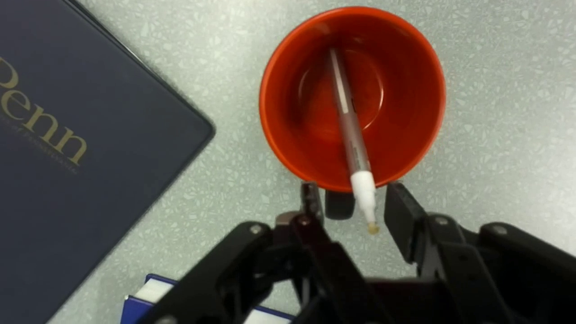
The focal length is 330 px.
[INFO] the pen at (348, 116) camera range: 201 millimeters
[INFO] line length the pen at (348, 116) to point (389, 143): 34 millimeters
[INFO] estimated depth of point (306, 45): 185 millimeters
